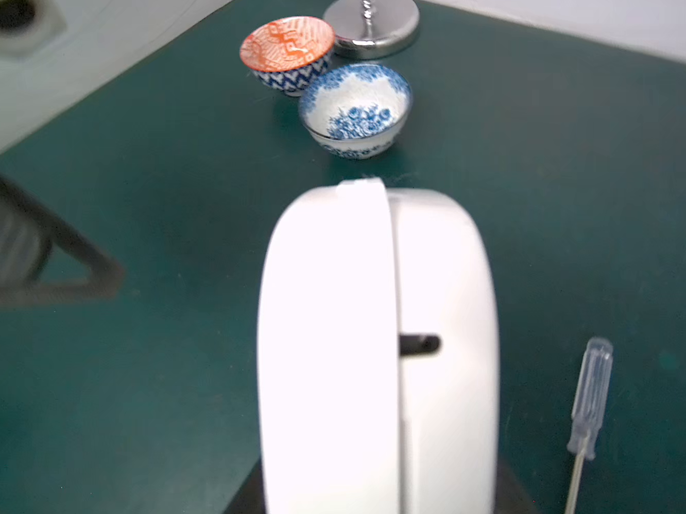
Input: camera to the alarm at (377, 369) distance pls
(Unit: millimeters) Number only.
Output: 59
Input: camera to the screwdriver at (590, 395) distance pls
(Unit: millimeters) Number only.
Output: 248
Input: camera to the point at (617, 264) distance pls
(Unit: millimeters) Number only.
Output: 303
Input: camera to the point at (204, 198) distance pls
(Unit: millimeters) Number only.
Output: 397
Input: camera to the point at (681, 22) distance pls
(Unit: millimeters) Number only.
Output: 379
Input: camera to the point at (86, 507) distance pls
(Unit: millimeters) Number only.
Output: 253
